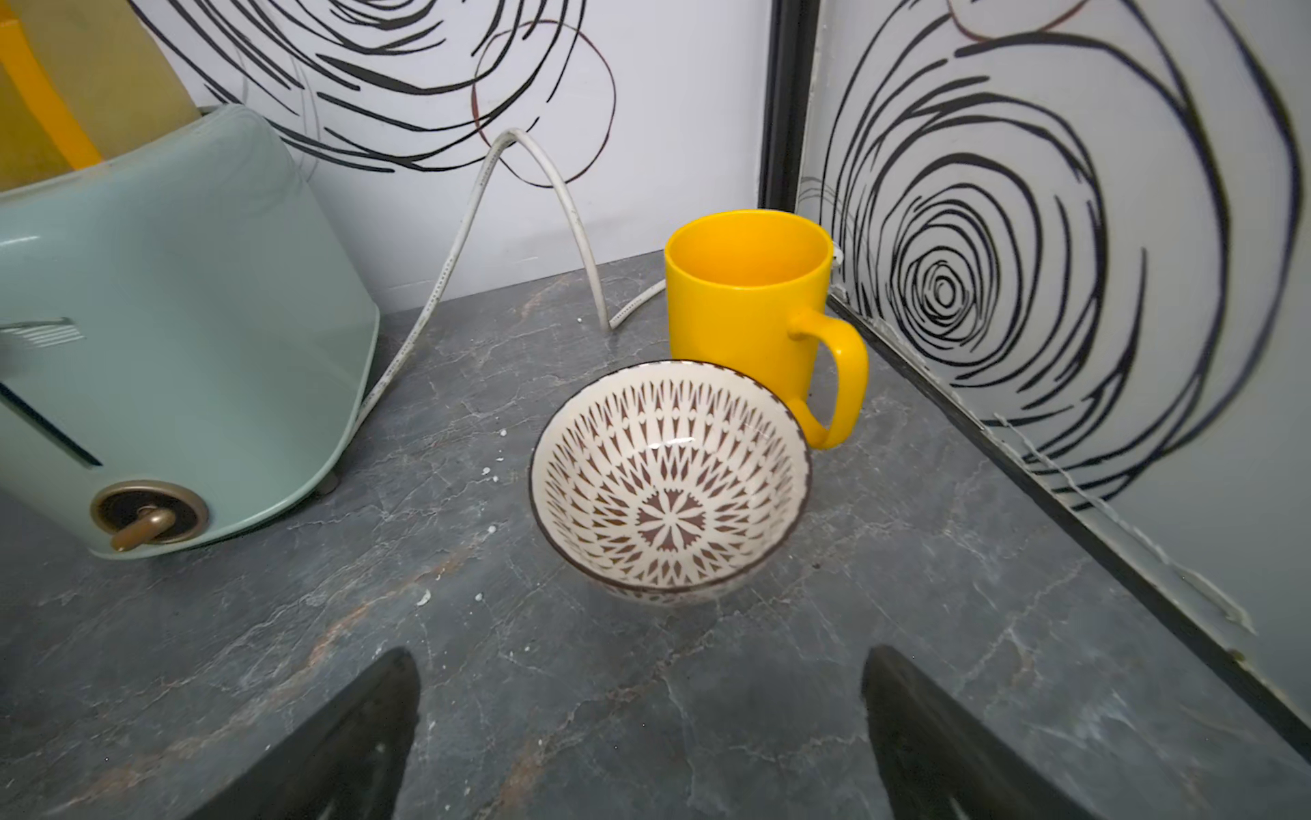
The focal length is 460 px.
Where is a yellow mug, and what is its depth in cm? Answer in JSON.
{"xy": [753, 297], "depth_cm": 19.9}
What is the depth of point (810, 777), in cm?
15.9
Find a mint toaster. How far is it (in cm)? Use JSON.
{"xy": [163, 340], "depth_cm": 18.9}
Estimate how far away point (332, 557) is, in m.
0.243
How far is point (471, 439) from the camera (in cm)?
29.6
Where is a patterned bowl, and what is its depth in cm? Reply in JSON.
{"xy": [669, 484], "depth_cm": 23.3}
